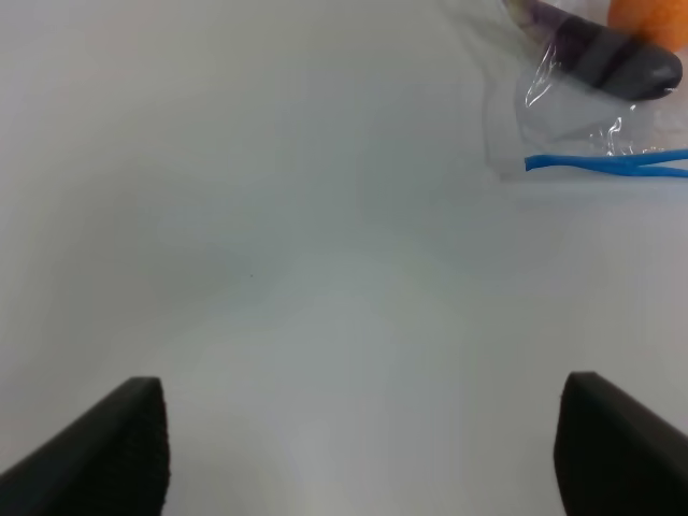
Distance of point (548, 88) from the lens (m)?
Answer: 0.587 m
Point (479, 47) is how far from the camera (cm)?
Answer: 61.4 cm
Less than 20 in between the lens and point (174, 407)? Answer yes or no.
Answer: Yes
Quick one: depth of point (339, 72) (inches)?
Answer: 23.0 in
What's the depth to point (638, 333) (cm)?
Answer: 43.8 cm
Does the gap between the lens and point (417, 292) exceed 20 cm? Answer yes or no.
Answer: Yes
